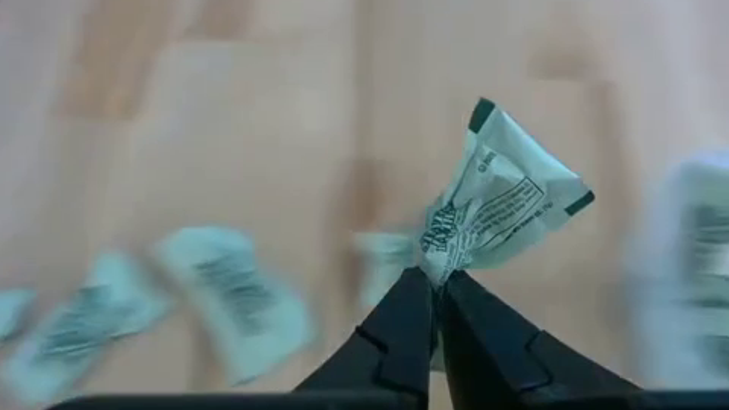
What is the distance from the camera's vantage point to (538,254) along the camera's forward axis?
0.194 meters

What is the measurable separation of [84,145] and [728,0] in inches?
12.83

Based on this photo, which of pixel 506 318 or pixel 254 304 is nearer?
pixel 506 318

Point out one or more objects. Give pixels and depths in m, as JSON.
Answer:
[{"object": "crumpled pale green-and-white paper sachet", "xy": [500, 202], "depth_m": 0.105}]

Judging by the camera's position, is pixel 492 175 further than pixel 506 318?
Yes

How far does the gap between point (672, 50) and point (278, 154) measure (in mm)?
198

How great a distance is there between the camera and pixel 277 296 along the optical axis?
183 millimetres

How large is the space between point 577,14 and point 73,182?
0.250m

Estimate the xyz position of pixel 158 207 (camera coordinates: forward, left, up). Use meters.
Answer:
(0.209, 0.084, -0.001)

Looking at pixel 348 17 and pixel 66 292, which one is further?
pixel 348 17

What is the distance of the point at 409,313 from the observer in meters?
0.082

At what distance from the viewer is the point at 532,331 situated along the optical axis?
0.244 ft

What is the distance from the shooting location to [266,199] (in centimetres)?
20.9

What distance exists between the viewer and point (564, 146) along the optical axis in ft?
0.704

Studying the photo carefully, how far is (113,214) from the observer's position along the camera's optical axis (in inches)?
8.18

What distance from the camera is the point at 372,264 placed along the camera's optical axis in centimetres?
19.1

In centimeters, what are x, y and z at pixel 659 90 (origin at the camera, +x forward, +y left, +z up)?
(22.6, -14.0, 5.4)

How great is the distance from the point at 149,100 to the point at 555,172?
19.4 centimetres
